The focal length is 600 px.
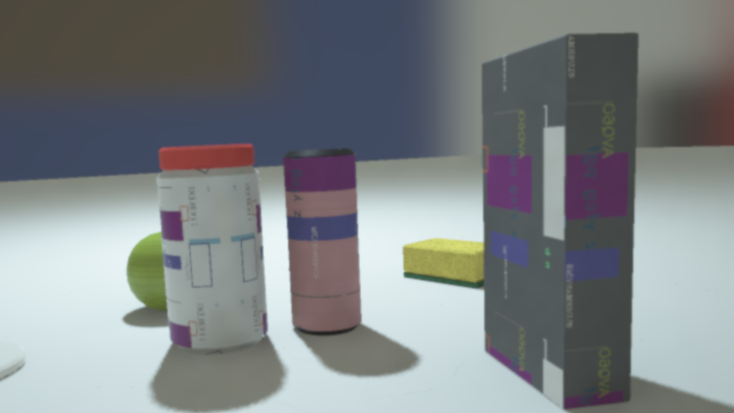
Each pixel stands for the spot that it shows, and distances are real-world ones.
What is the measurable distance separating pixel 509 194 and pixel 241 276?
0.18 meters

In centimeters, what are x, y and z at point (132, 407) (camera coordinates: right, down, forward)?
(-12.7, 10.9, 31.3)

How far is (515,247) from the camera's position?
0.34 m

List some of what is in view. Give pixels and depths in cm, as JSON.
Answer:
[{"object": "can", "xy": [323, 241], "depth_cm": 42.1}, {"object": "jar", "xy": [212, 248], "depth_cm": 38.4}, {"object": "sponge", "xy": [445, 261], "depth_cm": 57.9}, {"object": "box", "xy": [562, 215], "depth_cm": 29.8}]

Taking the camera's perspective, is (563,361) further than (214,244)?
No

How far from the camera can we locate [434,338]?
42.2 cm

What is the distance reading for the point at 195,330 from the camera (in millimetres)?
389

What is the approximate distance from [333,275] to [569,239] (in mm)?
178

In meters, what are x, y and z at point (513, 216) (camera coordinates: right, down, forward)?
(0.081, 0.006, 0.346)

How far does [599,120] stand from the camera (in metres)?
0.29

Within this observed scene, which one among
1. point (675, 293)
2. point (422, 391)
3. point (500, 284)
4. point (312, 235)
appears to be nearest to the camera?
point (422, 391)

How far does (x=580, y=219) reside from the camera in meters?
0.30

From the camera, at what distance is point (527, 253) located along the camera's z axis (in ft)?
1.09

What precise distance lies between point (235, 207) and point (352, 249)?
0.09 meters

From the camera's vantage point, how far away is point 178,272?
1.276 feet

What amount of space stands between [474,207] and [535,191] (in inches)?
37.47

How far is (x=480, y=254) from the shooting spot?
22.07 inches

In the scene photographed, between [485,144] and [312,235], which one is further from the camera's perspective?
[312,235]
